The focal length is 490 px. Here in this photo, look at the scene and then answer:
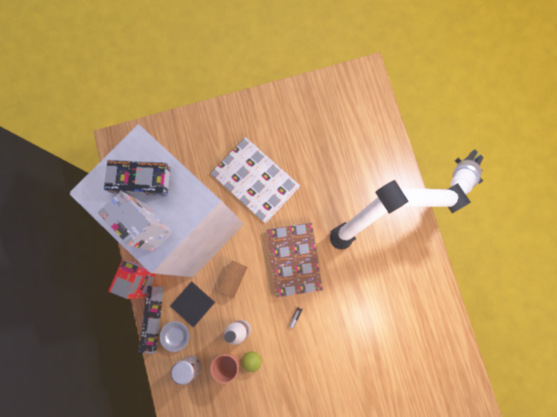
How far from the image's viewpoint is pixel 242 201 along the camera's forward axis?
1568 millimetres

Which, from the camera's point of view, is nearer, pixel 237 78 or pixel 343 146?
pixel 343 146

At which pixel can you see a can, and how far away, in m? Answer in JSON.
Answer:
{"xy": [186, 370], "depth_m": 1.390}

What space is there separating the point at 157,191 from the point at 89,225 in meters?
0.92

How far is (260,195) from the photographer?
1567 mm

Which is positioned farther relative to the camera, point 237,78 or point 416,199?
point 237,78

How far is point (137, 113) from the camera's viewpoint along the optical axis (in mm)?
2580

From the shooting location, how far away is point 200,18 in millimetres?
2648

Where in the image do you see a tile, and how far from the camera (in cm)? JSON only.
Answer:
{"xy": [192, 304], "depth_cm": 153.6}

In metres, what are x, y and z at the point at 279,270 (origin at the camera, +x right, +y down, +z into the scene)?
(0.004, 0.193, 1.508)

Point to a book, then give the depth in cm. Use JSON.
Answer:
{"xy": [255, 180], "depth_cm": 157.6}

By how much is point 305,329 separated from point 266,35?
171.6 centimetres

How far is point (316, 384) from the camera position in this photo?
147.9 centimetres

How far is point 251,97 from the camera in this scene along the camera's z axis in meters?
1.64

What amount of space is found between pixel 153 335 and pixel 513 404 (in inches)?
68.36

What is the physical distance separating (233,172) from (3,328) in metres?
0.77

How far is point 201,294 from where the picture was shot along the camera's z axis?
1.54 m

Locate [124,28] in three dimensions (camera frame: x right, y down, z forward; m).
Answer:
(-0.835, -0.977, 2.664)

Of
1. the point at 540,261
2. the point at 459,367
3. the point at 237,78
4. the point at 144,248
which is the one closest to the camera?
the point at 144,248

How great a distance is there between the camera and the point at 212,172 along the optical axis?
1.59 m
